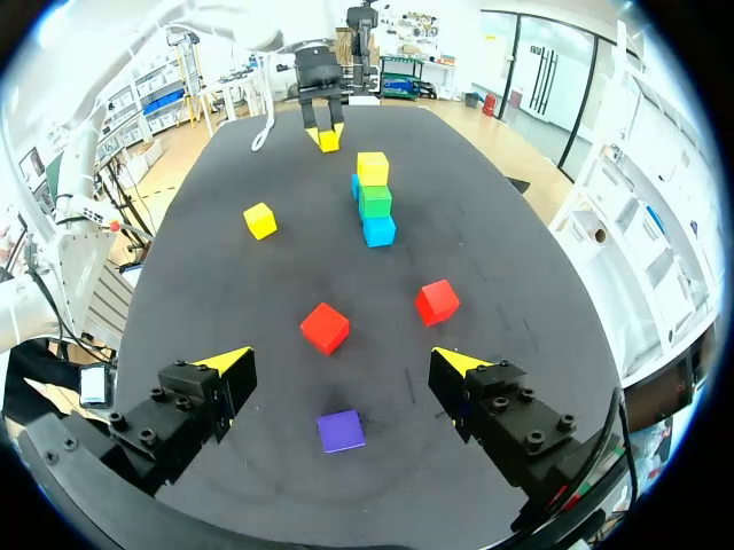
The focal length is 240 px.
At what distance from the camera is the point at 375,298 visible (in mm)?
249

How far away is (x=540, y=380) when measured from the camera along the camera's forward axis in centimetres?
18.4

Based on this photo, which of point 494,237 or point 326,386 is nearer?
point 326,386

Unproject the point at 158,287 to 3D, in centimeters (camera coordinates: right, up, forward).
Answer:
(-25.6, -2.7, 24.8)

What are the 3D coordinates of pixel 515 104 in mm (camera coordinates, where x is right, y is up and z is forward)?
(3506, 3459, 3384)

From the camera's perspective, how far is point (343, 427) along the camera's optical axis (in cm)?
14.7

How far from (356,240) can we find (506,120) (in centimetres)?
467.9

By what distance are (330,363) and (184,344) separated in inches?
6.39

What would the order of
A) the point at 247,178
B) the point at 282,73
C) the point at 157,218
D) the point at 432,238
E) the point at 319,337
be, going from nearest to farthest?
the point at 319,337 → the point at 432,238 → the point at 247,178 → the point at 157,218 → the point at 282,73

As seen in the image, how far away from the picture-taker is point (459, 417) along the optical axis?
7.2 centimetres

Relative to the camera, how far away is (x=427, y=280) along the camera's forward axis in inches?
10.39

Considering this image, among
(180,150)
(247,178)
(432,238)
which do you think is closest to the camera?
(432,238)

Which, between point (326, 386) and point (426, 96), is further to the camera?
point (426, 96)

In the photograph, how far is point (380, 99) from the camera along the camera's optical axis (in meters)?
3.13

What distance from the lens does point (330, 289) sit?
25.5 centimetres

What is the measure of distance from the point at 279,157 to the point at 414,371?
43.1 centimetres

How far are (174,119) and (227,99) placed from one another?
82.30 inches

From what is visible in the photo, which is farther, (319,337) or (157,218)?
(157,218)

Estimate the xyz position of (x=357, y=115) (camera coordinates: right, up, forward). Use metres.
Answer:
(0.017, 0.422, 0.579)

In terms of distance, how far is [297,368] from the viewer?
204 millimetres

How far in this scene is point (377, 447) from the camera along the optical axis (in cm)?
16.1

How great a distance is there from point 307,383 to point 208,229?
10.19 inches

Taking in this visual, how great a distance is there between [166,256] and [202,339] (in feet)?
0.52
